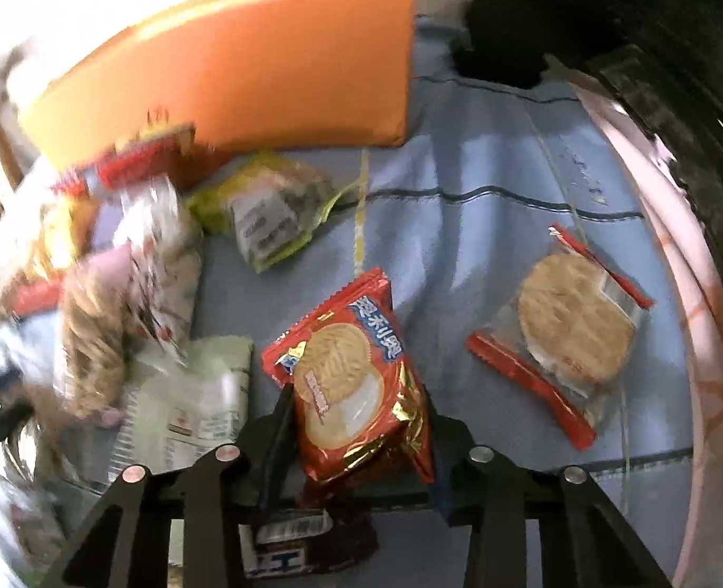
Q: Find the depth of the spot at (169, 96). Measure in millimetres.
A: 160
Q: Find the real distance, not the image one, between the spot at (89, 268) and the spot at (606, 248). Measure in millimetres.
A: 299
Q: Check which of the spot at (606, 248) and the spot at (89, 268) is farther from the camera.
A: spot at (606, 248)
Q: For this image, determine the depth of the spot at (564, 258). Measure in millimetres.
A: 158
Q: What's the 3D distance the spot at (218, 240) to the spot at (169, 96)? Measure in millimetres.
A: 112
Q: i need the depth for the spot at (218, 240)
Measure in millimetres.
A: 179
